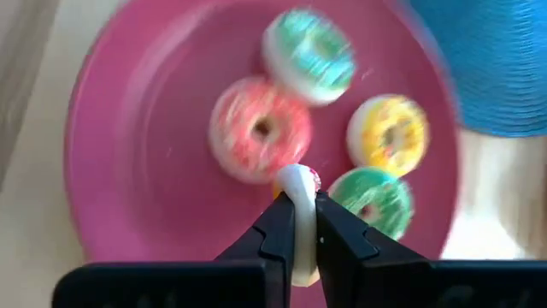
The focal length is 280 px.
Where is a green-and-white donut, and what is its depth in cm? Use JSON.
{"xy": [373, 195], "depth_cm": 13.9}
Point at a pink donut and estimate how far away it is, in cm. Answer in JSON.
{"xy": [261, 121], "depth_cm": 13.0}
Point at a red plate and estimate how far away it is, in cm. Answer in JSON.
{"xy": [162, 209], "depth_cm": 12.5}
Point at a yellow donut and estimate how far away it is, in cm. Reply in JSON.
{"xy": [388, 131], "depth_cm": 15.4}
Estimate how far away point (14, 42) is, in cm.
11.8
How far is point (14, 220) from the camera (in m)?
0.114
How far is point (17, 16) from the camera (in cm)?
11.9
